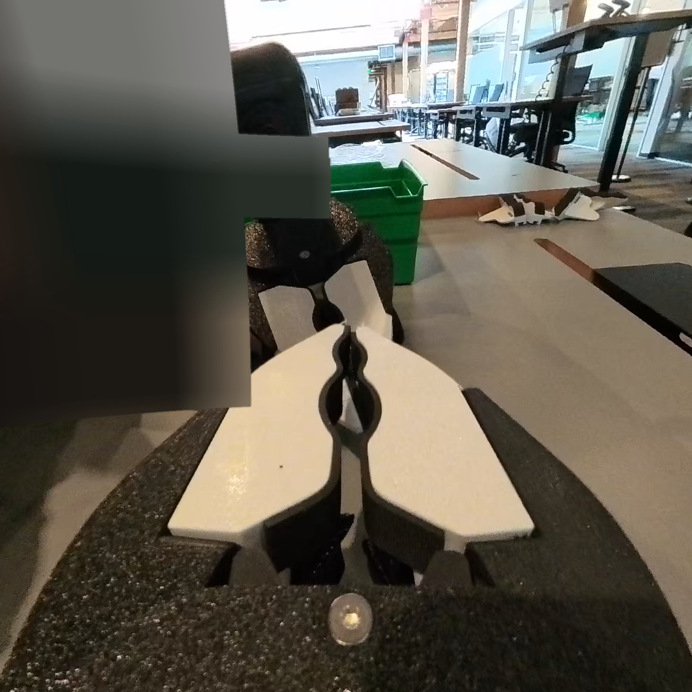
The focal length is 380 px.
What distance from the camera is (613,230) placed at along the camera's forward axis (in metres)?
0.520

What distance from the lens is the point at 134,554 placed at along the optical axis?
59mm

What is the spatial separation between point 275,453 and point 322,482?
0.041 ft

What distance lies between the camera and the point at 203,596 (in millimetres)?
50

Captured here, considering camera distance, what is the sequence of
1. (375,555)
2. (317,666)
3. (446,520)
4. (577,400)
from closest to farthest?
(317,666) < (446,520) < (375,555) < (577,400)

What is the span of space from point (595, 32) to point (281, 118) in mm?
3376

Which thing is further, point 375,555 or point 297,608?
point 375,555

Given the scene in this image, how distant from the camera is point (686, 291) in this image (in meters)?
0.353

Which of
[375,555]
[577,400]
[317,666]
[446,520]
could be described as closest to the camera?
[317,666]

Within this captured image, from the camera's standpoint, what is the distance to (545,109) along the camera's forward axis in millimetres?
3634

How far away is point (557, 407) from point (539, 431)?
0.028 metres

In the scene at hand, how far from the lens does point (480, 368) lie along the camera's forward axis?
0.281 m

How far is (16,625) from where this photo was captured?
157mm

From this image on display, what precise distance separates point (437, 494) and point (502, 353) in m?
0.251

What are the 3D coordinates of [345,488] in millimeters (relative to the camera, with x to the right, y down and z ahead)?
(0, 77, 200)

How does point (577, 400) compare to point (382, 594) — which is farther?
point (577, 400)

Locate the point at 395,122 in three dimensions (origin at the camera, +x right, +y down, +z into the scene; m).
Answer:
(0.367, -1.628, 2.815)

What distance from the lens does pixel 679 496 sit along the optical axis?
0.178m

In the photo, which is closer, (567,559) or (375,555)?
(567,559)

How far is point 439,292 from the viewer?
0.397 meters

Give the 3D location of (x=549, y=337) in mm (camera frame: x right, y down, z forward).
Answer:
(166, -6, 306)

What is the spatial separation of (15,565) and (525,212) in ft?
2.119

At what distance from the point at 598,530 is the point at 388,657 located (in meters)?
0.042
